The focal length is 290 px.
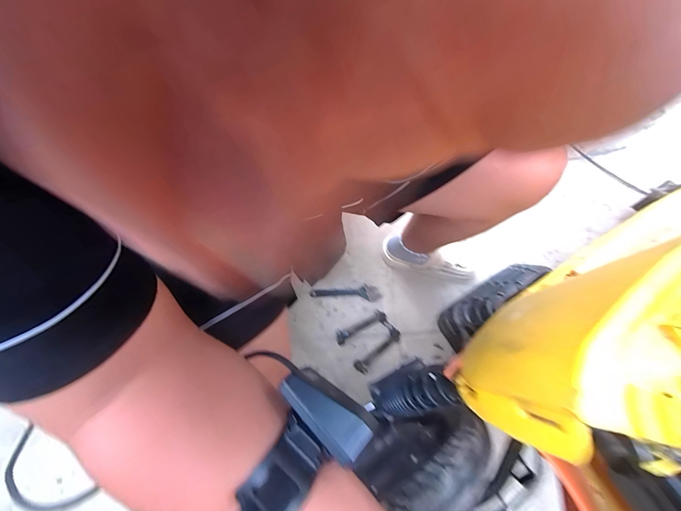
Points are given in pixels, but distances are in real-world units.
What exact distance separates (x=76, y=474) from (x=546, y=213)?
144.8 cm

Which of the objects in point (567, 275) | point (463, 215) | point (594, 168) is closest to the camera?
point (463, 215)

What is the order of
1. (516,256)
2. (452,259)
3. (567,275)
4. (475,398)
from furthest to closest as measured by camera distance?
(516,256) > (452,259) > (567,275) > (475,398)

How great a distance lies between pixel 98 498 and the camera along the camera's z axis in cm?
64.7

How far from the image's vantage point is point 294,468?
18.5cm

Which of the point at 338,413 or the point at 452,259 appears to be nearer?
the point at 338,413

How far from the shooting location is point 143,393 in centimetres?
18.2

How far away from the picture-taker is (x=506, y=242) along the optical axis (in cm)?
94.0

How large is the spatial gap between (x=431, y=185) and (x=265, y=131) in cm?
26.2

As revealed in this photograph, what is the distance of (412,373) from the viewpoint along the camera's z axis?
514 mm

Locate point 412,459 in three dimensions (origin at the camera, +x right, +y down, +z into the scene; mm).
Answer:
(103, 292, 416)

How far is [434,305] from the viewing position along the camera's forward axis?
0.839 meters

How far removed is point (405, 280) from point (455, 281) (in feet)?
0.462

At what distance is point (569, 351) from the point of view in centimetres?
17.8

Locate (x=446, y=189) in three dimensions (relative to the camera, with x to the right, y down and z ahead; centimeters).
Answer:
(15.6, -9.7, 43.0)

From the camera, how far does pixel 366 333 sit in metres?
0.799

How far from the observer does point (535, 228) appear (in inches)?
37.84

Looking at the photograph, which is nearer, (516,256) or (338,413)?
(338,413)

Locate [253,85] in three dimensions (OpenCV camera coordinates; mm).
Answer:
(-119, -233, 400)

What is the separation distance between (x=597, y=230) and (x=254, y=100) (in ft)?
3.591

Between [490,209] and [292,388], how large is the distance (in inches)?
14.74

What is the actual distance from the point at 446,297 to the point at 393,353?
0.730ft

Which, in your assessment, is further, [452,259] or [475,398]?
[452,259]
